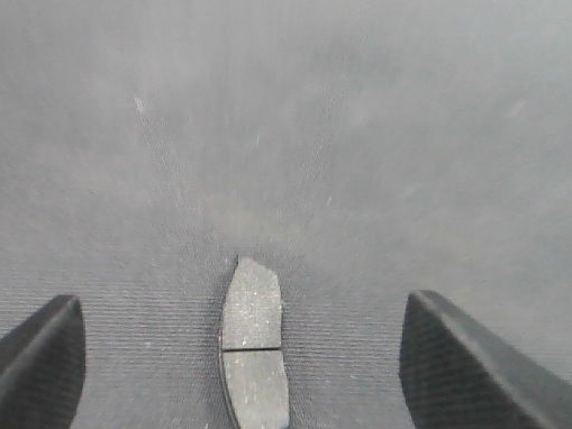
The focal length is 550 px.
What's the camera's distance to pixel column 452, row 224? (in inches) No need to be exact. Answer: 15 inches
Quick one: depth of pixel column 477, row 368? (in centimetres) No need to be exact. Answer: 9 centimetres
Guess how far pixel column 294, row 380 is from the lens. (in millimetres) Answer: 308 millimetres
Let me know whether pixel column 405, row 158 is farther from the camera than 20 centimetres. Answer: yes
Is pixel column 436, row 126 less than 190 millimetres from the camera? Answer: no
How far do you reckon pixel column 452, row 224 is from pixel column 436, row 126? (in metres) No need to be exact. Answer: 0.08 metres
